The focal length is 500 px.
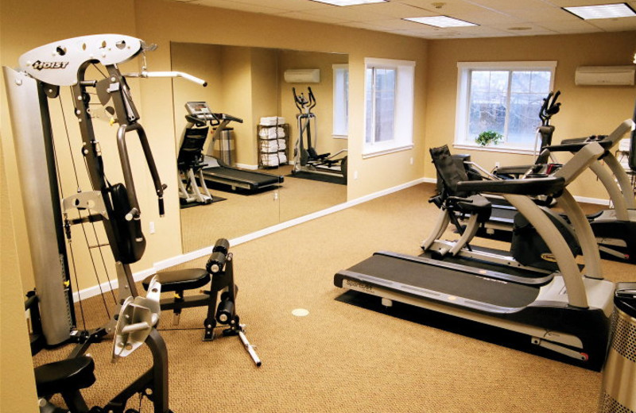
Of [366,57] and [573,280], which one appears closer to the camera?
[573,280]

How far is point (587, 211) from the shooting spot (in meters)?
6.95

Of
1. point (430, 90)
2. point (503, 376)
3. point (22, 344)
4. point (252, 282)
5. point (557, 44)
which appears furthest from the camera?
point (430, 90)

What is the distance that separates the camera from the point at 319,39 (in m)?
6.18

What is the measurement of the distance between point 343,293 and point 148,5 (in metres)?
3.01

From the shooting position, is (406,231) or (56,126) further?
(406,231)

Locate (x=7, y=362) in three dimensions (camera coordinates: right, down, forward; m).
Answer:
(-0.62, 0.31, 1.00)

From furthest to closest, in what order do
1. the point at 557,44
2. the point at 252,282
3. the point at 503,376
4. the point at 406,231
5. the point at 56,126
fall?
the point at 557,44
the point at 406,231
the point at 252,282
the point at 56,126
the point at 503,376

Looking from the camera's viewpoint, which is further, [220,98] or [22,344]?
[220,98]

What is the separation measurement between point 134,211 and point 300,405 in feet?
4.62

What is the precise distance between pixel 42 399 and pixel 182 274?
54.4 inches

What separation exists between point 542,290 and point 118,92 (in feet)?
10.3

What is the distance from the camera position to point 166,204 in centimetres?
471

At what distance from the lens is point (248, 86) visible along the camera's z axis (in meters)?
5.53

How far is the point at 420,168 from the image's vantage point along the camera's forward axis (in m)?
9.07

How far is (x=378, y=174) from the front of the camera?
7797 millimetres

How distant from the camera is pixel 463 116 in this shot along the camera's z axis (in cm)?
862

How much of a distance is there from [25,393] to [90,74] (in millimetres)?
3377

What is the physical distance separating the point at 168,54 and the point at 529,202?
330 cm

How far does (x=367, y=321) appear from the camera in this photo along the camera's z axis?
3748mm

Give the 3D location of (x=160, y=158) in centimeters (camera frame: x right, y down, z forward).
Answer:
(-146, -45, 462)

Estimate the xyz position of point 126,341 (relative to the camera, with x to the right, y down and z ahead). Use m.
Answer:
(-0.80, 0.57, 2.09)

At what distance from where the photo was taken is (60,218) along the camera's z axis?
3309 mm
